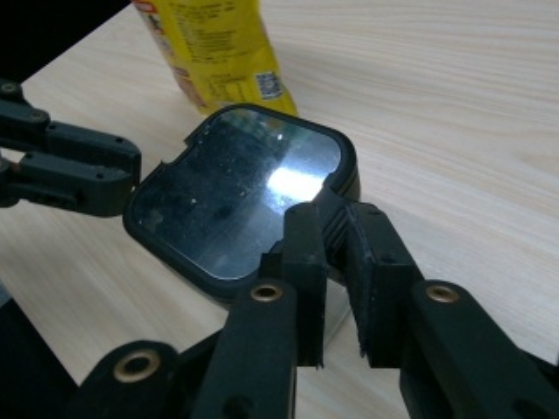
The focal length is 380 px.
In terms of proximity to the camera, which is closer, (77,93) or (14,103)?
(14,103)

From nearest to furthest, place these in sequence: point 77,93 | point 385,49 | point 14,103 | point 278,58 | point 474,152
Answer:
point 14,103 < point 474,152 < point 385,49 < point 278,58 < point 77,93

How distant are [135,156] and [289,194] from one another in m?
0.09

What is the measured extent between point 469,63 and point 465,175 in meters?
0.10

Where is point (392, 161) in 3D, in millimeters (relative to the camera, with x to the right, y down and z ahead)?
(71, -30, 234)

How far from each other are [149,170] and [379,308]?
0.840 ft

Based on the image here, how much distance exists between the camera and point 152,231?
0.14 meters

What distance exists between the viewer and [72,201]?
160 millimetres

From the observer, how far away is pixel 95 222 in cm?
27.8

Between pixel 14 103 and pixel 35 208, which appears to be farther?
pixel 35 208

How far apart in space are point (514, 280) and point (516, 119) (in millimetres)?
109

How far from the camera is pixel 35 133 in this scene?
0.564 ft

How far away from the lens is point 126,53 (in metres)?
0.42

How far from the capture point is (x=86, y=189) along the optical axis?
0.16m

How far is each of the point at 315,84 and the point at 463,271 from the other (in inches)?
7.26

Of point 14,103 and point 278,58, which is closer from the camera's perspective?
point 14,103

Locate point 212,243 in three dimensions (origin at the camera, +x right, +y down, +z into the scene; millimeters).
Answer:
(-21, 11, 122)

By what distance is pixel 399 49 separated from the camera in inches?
11.63

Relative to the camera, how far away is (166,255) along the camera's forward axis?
0.452ft

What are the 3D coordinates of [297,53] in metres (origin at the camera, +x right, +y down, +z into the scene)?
(0.016, -0.137, 0.330)

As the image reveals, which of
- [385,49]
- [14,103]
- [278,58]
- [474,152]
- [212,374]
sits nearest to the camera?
[212,374]

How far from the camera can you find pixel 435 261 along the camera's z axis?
0.624 feet

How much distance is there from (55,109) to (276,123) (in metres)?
0.34
